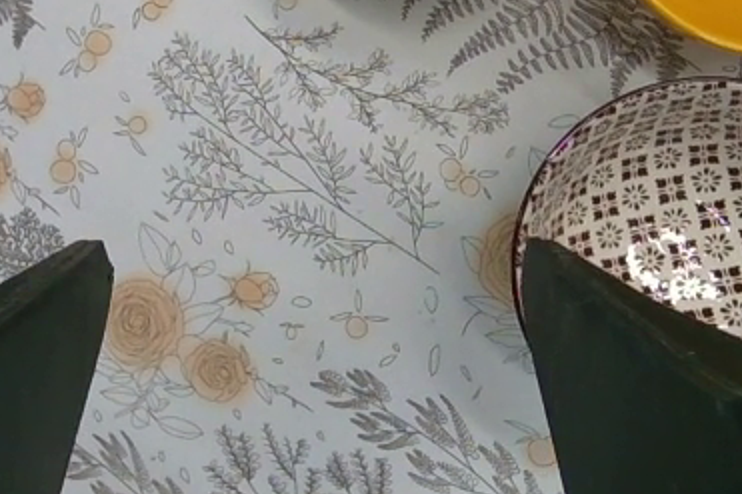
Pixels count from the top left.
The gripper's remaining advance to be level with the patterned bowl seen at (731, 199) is 0.085 metres.
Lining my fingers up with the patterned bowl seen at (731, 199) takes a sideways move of 0.146 metres to the right.
